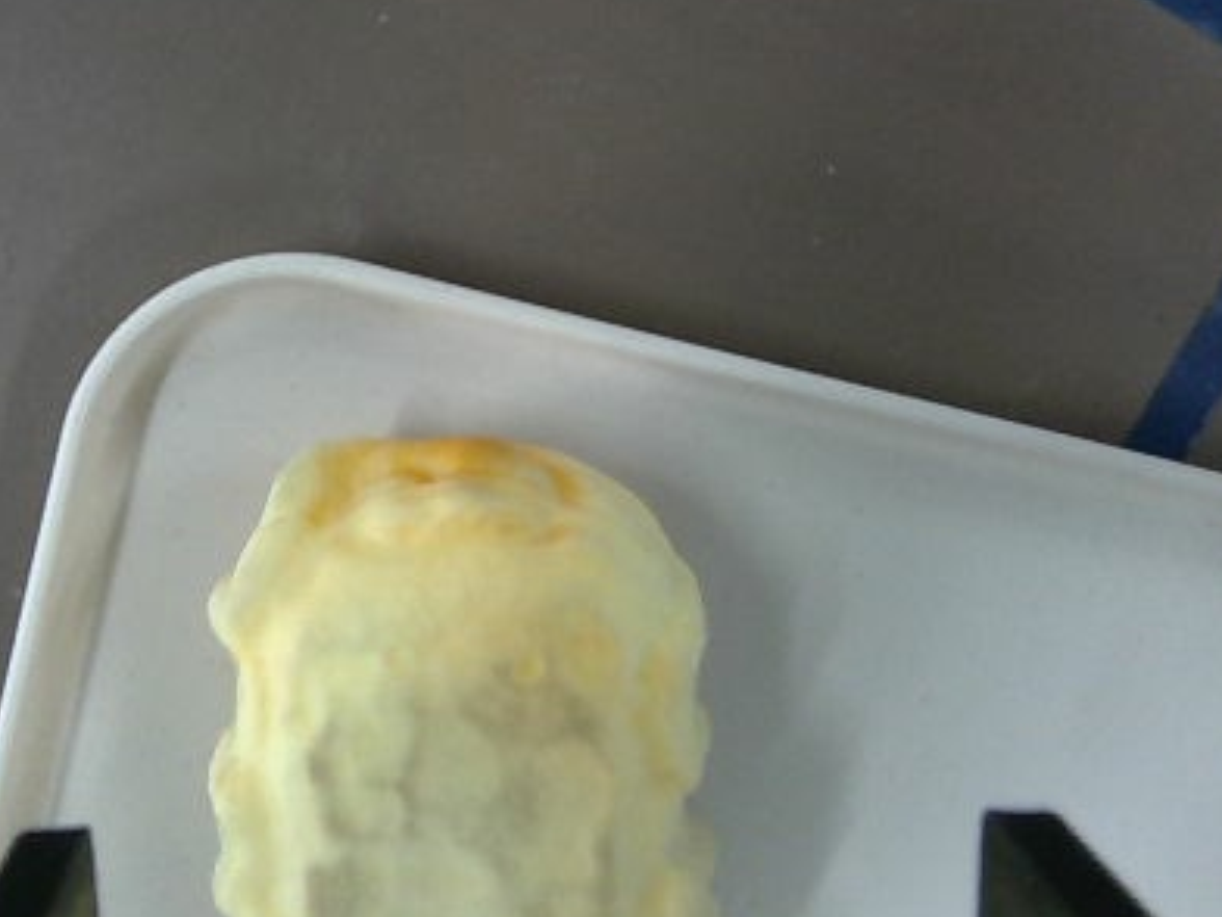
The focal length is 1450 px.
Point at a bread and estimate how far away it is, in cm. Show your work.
Location: (466, 874)
Edge pixels: (216, 757), (702, 757)
Apparent size = 702 − 216 = 486 px
True size ≈ 6.5 cm
Distance from the camera = focal length × true size / apparent size = 1450 × 6.5 / 486 = 19.4 cm
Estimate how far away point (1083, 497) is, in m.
0.22
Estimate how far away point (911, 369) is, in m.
0.22
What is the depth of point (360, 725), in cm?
18.6
